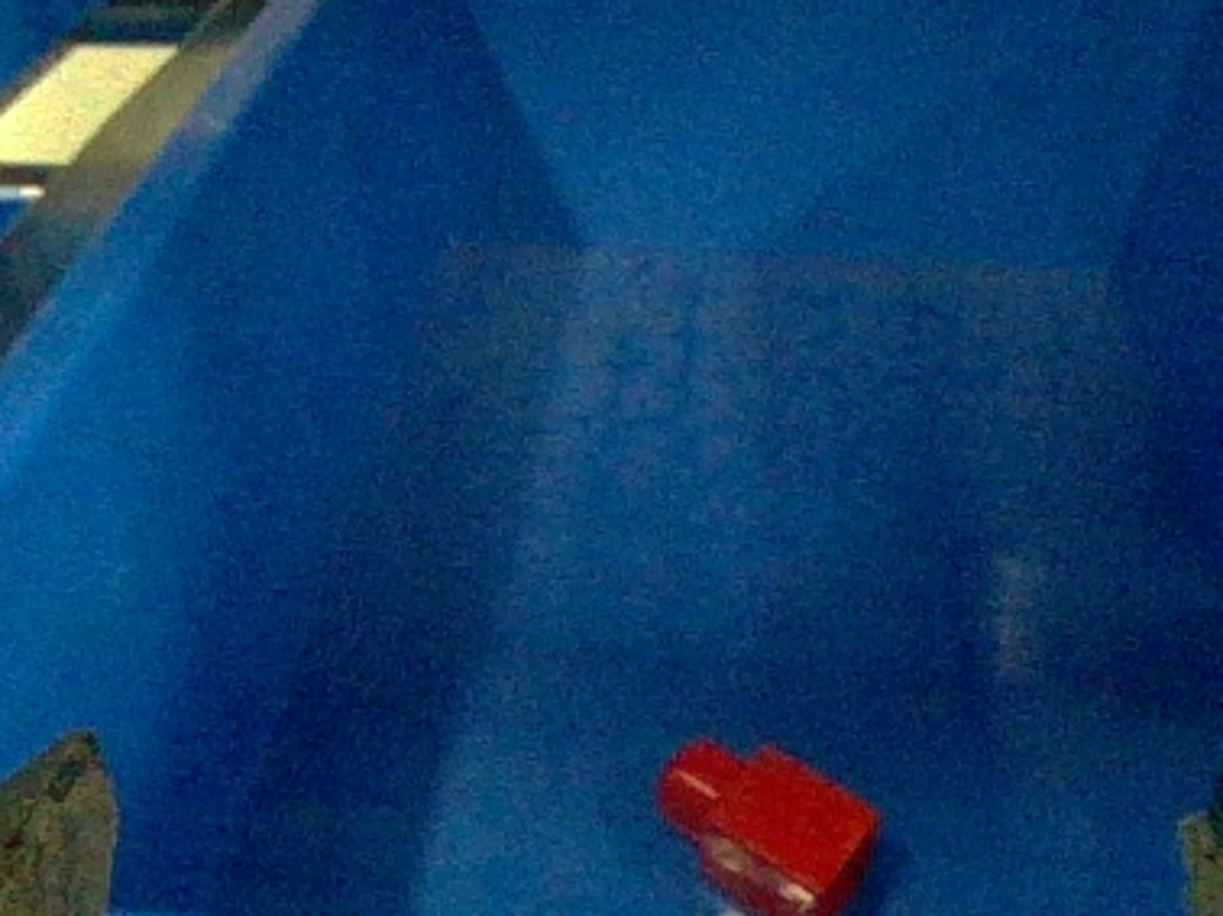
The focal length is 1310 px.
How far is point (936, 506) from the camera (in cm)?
49.4
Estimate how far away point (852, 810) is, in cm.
35.0
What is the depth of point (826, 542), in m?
0.48
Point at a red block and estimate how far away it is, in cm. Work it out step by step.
Pixel: (765, 836)
Edges: (663, 767), (857, 891)
Apparent size = sqrt((857 - 663)^2 + (891 - 767)^2) = 230 px
Real size: about 6.1 cm
Depth = focal length * real size / apparent size = 1310 * 6.1 / 230 = 34.7 cm
